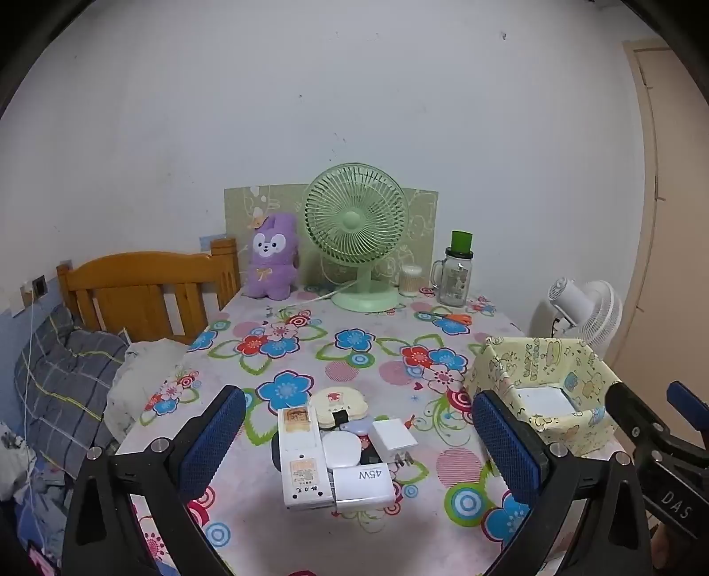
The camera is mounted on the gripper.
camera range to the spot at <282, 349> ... 470 millimeters
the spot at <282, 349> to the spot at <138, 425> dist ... 283 millimeters
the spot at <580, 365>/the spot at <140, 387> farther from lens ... the spot at <140, 387>
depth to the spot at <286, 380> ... 392 millimeters
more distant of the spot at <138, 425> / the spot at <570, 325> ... the spot at <570, 325>
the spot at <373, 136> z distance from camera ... 608 millimeters
